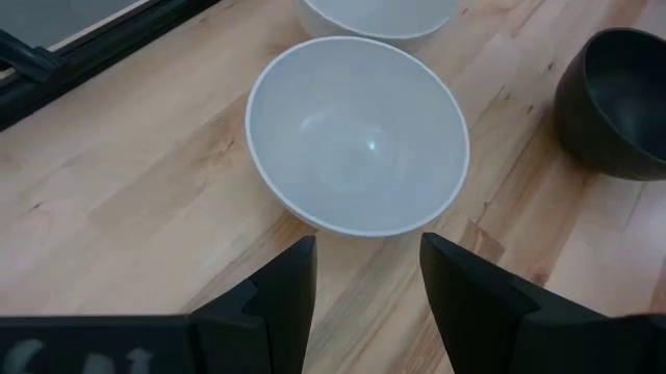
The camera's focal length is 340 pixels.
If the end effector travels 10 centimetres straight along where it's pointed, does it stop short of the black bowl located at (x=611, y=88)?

yes

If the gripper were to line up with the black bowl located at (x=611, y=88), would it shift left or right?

Confirmed: right.

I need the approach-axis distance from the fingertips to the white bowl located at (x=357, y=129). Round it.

Around 7 inches to go.

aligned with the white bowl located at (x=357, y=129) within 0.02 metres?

yes

